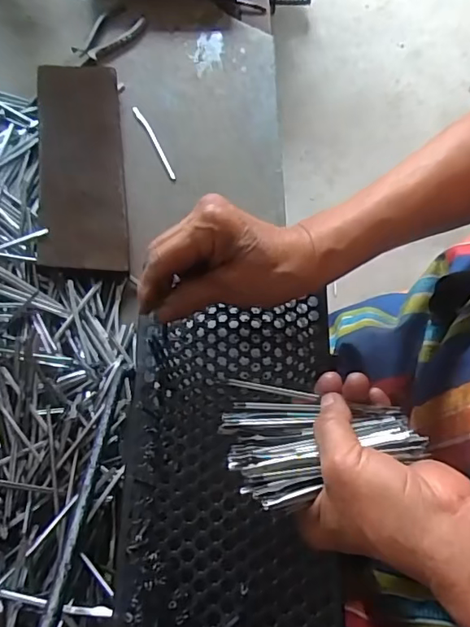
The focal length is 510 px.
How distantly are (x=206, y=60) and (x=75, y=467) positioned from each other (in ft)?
1.541

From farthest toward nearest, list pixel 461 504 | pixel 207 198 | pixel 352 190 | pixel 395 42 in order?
pixel 395 42, pixel 352 190, pixel 207 198, pixel 461 504

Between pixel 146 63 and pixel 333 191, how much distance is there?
666 mm

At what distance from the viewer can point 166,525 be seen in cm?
34.3

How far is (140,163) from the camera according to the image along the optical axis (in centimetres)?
54.9

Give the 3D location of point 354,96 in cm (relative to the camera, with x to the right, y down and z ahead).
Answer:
(29.5, -53.4, 124.6)

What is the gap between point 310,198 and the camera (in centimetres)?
115.8

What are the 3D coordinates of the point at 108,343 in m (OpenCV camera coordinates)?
(-0.115, 0.027, 0.466)

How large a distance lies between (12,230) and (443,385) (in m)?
0.412

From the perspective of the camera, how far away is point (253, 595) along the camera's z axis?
32.8 centimetres

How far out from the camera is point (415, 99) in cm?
125.3

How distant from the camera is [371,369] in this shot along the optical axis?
43.2 cm

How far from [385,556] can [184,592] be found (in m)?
0.140

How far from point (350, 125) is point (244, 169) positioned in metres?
0.771

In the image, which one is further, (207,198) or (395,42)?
(395,42)

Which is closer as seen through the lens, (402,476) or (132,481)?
(402,476)

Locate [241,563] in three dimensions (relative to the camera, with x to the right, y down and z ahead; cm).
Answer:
(0.4, 16.2, 33.5)

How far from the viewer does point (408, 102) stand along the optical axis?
1254 mm

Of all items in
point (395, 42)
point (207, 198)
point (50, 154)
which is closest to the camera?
point (207, 198)

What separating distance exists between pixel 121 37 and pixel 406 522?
1.973 ft

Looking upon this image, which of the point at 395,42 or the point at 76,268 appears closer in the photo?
the point at 76,268

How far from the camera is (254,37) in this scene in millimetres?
611

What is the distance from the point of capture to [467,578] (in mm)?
234
